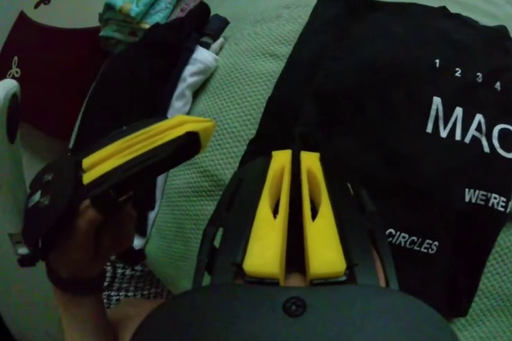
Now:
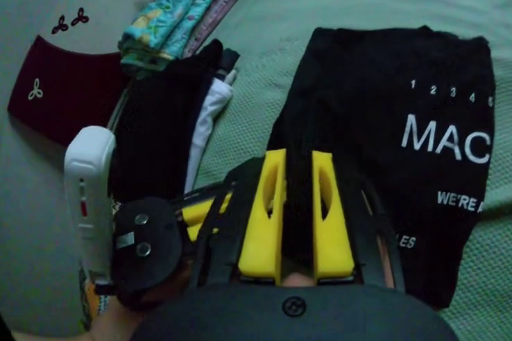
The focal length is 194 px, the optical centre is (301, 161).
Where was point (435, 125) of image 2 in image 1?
[461, 111]
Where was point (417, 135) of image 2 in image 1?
[443, 121]
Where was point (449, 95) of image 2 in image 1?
[475, 81]
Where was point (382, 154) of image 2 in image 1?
[404, 140]
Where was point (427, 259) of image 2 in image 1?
[447, 265]
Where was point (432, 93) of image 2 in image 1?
[457, 75]
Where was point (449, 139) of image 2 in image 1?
[477, 129]
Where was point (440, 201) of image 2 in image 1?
[468, 199]
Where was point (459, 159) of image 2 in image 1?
[487, 151]
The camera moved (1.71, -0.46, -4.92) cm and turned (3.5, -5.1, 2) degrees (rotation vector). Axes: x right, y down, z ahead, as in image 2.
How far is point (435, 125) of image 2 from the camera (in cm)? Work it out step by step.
Match in image 1: (461, 111)
Lens distortion: too large to triangulate
Estimated depth ≈ 18.4 cm
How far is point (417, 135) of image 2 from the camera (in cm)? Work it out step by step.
Match in image 1: (443, 121)
Lens distortion: too large to triangulate
Estimated depth ≈ 19.0 cm
